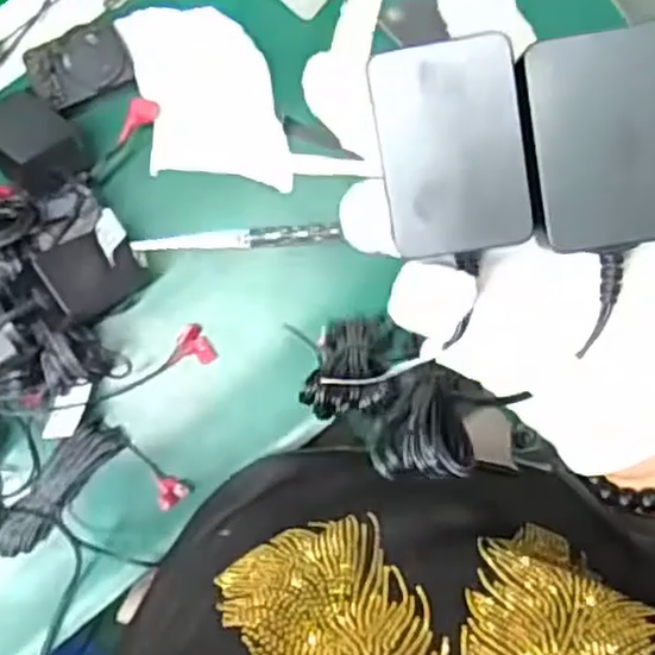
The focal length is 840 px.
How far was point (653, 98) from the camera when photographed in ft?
0.69

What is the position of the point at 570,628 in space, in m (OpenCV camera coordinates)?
(0.073, 0.090, 0.249)

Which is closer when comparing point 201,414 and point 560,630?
point 560,630

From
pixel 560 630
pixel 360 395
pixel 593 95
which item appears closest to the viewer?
pixel 593 95

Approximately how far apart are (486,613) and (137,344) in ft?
1.11

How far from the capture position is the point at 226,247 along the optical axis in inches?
20.94

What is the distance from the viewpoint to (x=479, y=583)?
0.28m

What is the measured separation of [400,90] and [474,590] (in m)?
0.17

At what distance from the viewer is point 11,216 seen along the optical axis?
1.555 feet

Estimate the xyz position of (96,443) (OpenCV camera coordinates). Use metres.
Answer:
(-0.144, 0.073, 0.533)

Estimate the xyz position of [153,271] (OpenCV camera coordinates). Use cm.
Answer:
(-11.0, -3.6, 53.8)

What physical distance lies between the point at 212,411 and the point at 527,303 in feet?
1.05

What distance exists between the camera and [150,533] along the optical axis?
0.54 m

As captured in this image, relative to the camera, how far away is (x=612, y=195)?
218 mm

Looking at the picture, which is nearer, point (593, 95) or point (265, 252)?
point (593, 95)

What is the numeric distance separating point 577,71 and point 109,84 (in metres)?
0.36

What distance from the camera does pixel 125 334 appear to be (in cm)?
54.4

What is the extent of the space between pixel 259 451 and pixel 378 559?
240 mm

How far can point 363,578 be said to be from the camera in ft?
0.95

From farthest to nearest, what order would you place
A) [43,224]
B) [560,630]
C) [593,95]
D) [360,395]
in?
[43,224] → [360,395] → [560,630] → [593,95]

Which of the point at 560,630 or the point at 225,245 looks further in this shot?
the point at 225,245

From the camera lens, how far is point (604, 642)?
0.24 meters

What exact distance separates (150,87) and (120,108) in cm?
2.7
